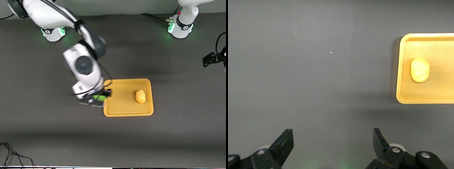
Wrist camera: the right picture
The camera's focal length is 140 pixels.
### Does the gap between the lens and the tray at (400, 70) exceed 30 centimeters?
Yes.

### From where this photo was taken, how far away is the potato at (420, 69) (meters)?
0.482 meters.

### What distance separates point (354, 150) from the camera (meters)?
0.619 meters.

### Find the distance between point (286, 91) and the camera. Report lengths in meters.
0.564 meters.

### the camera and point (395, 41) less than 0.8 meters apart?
Yes.

